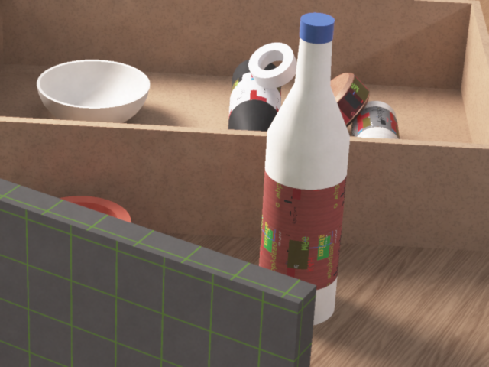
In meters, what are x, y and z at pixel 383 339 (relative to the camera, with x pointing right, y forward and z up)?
(0.132, 1.470, -0.148)

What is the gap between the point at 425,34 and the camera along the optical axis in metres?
1.927

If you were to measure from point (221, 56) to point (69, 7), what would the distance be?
7.86 inches

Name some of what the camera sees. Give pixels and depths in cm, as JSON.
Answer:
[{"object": "bottle", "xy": [307, 173], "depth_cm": 140.1}]

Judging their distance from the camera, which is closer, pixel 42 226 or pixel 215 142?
pixel 42 226

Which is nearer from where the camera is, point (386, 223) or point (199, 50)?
point (386, 223)

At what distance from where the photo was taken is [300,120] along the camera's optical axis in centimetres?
139.1

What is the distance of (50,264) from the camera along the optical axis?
33.61 inches

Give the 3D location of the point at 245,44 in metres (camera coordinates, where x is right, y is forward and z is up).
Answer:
(0.001, 1.942, 0.174)

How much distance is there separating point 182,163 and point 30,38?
44.8 cm

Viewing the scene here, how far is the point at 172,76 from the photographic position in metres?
1.956

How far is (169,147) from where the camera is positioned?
1574 millimetres

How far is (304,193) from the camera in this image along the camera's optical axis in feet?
4.632

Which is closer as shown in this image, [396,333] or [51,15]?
[396,333]

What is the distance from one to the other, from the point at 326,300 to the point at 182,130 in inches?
9.19

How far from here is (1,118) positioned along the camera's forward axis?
5.152ft

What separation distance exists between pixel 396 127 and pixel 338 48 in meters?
0.209

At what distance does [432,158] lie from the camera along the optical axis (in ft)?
5.156
